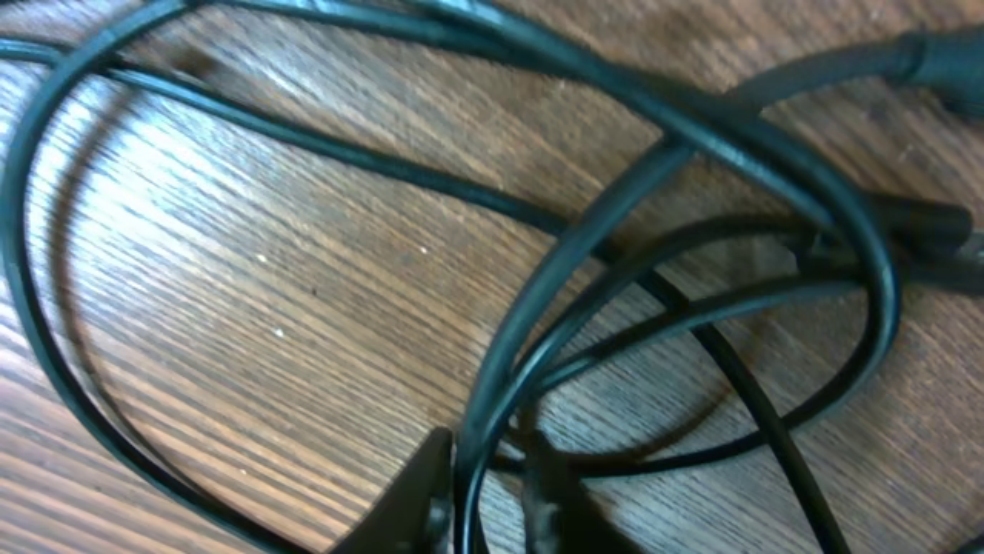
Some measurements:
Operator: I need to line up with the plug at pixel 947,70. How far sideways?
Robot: right by 6.5 centimeters
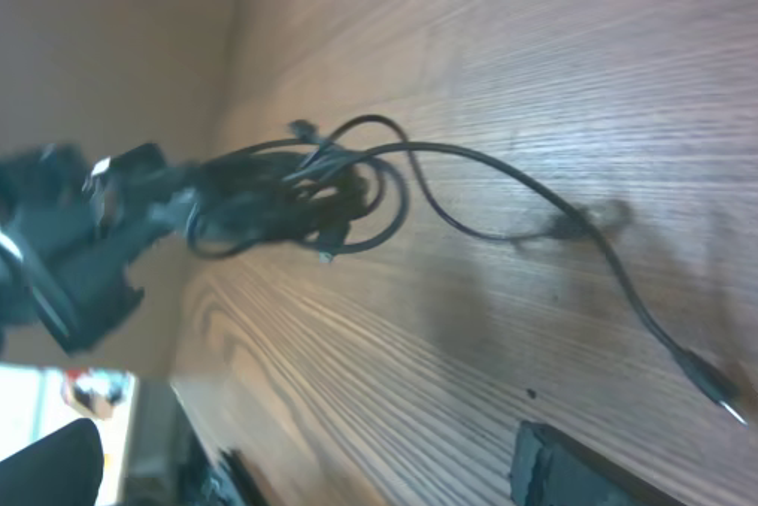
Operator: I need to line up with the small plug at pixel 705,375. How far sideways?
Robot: right by 14.8 centimeters
